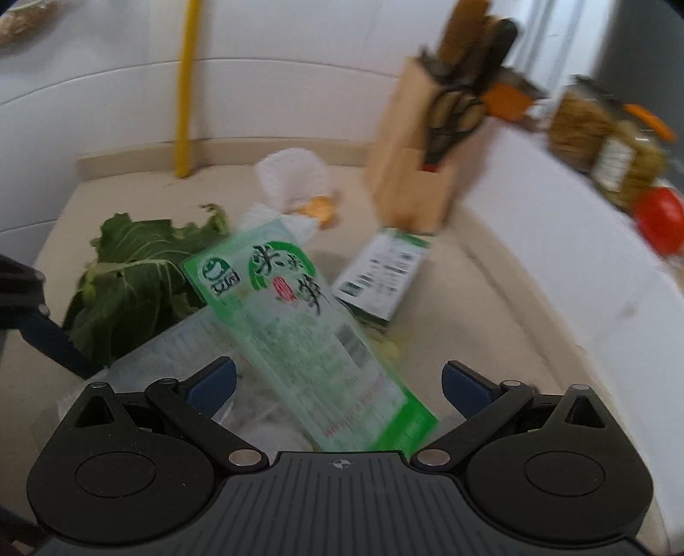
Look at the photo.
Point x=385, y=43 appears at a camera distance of 15in.
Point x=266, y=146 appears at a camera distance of 18in.
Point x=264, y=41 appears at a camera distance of 13in.
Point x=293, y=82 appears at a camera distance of 16in.
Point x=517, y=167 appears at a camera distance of 12in.
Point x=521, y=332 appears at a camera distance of 13in.
